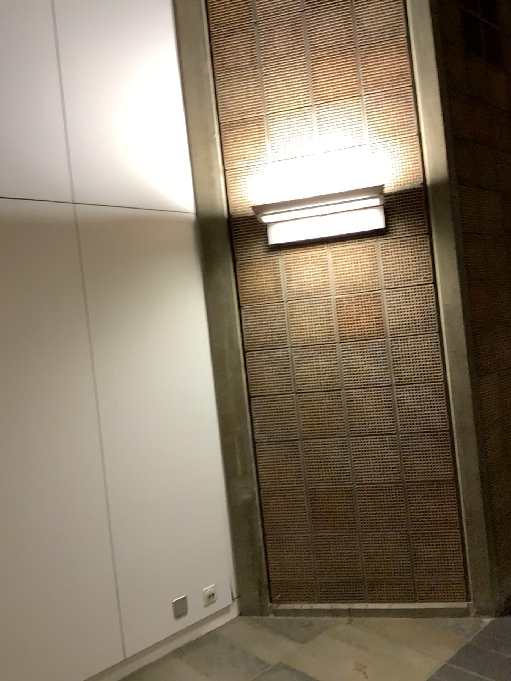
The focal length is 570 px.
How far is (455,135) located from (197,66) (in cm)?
145

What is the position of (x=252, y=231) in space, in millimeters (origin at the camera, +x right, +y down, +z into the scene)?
(-8, -554, 3094)

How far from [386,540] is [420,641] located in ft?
1.59

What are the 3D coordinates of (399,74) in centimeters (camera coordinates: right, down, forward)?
(74, -132, 290)

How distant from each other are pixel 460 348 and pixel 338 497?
3.32 feet

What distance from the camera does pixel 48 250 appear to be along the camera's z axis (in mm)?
2541

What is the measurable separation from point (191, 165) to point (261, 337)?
1.02 metres

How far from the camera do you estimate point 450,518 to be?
2.91 m

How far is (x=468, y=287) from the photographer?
2883 millimetres

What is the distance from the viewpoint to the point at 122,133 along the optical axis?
9.33ft

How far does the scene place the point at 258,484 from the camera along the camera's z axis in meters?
3.13

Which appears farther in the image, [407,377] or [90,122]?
[407,377]

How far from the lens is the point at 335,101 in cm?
297

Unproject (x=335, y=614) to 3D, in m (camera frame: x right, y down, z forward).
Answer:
(0.43, 1.48, 2.98)

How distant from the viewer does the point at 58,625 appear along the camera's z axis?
2465 millimetres

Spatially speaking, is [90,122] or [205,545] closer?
[90,122]

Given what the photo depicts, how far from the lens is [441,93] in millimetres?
2867

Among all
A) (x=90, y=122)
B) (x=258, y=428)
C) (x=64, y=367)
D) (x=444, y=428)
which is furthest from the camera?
(x=258, y=428)

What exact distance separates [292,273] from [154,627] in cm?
191

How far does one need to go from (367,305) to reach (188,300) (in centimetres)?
95

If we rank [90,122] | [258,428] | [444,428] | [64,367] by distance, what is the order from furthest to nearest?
[258,428]
[444,428]
[90,122]
[64,367]

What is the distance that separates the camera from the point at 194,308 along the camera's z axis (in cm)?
306

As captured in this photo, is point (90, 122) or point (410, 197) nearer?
point (90, 122)
